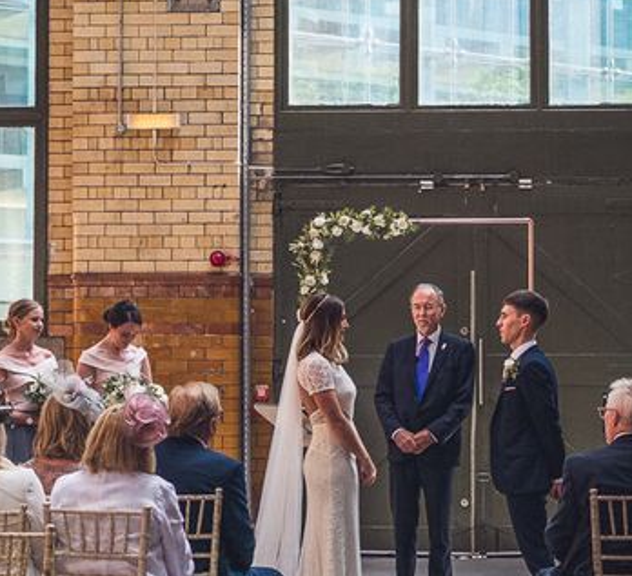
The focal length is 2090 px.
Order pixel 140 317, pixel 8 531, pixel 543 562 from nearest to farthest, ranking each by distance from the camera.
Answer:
1. pixel 8 531
2. pixel 543 562
3. pixel 140 317

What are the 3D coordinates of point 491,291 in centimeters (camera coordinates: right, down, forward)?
(110, 2, 1306)

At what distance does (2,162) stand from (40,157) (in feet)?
0.87

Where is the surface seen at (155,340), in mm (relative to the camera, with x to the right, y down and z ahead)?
(-986, 322, 12957)

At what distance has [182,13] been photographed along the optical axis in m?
13.0

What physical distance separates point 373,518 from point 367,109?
8.43ft

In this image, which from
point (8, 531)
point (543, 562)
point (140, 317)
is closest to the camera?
point (8, 531)

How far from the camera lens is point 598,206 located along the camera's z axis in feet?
42.6

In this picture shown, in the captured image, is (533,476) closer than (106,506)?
No

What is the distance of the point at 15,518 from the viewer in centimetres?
701

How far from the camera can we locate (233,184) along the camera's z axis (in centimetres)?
1296

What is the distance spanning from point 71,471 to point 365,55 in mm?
5643

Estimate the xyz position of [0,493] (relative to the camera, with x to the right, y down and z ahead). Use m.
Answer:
(-1.09, 0.71, 7.36)

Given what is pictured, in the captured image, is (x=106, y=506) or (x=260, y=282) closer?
(x=106, y=506)

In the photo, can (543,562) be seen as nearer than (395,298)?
Yes

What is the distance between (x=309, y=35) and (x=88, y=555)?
6482 millimetres

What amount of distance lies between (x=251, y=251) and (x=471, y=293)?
4.59 feet

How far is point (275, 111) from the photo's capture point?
13181mm

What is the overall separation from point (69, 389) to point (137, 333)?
6.45 ft

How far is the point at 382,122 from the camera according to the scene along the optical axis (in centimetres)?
1318

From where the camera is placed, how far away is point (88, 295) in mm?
12989

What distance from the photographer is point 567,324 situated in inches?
512

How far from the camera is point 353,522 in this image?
32.5 ft
